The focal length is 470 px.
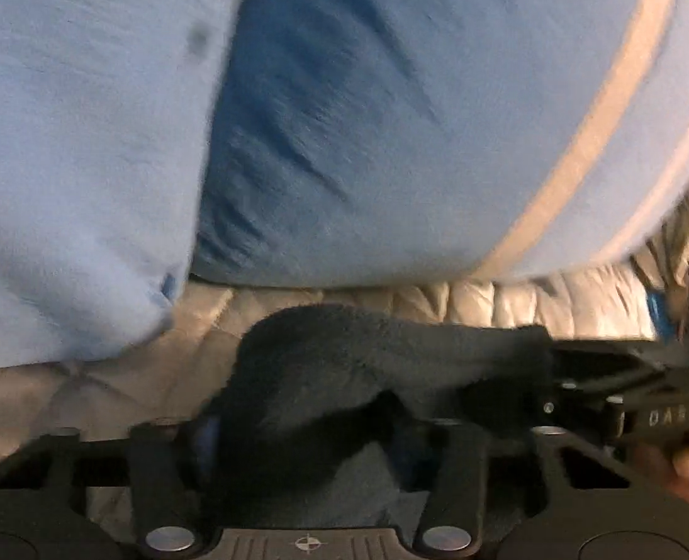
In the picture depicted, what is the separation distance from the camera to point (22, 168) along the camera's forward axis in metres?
0.08

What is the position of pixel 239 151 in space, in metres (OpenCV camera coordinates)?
(-0.034, -0.042, 0.144)

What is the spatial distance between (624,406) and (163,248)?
0.586ft

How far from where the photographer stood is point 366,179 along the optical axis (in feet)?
0.54

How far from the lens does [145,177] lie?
10.8 centimetres

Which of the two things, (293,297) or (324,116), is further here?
(293,297)

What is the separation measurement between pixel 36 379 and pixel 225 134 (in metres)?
0.11

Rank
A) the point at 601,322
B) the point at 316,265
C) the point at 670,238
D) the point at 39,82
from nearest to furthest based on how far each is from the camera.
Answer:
the point at 39,82, the point at 316,265, the point at 601,322, the point at 670,238

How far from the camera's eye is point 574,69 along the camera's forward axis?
7.18 inches

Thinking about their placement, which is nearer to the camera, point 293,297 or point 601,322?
point 293,297

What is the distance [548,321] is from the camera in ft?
1.11

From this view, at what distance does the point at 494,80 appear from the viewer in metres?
0.16

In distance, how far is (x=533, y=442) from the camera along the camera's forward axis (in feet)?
0.29

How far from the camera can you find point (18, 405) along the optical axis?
0.13 m

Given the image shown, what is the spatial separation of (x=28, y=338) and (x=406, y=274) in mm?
183

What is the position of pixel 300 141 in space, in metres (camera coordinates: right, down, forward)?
(-0.014, -0.045, 0.145)

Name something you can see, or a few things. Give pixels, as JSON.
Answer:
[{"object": "dark navy fleece garment", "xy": [361, 370]}]
